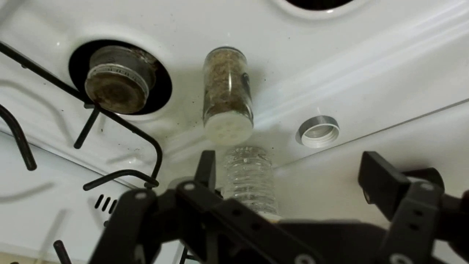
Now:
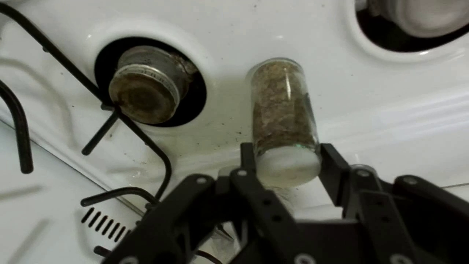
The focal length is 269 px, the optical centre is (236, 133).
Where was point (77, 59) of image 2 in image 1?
[51, 68]
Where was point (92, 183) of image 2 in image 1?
[96, 174]
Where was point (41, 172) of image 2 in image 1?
[51, 171]
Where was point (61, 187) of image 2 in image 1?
[69, 181]
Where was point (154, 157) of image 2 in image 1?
[144, 143]
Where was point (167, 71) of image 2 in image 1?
[130, 65]
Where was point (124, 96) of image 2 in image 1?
[99, 93]
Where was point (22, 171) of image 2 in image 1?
[28, 169]
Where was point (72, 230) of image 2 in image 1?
[90, 215]
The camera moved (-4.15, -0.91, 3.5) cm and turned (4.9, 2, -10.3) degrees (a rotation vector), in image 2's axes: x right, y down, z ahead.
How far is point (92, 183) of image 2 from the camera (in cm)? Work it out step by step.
In image 1: (96, 174)
Lens distortion: small
Corrected for the turn = (96, 174) rotated by (-4.9, -2, 10.3) degrees = (75, 171)
Shift in x = 75 - 92 = -17 px
Pixels from centre = 75 - 236 = -161 px
Depth = (focal length * move right - pixels from centre * move ahead) / shift = (269 * (-4.15) - (-161) * 3.5) / (-17) = (-1116.35 - (-563.5)) / (-17) = -552.85 / (-17) = 32.5 cm
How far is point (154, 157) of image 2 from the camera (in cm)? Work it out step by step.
In image 1: (144, 143)
Lens distortion: small
Corrected for the turn = (144, 143) rotated by (-4.9, -2, 10.3) degrees = (131, 149)
Shift in x = 131 - 154 = -23 px
Pixels from centre = 131 - 236 = -105 px
Depth = (focal length * move right - pixels from centre * move ahead) / shift = (269 * (-4.15) - (-105) * 3.5) / (-23) = (-1116.35 - (-367.5)) / (-23) = -748.85 / (-23) = 32.6 cm
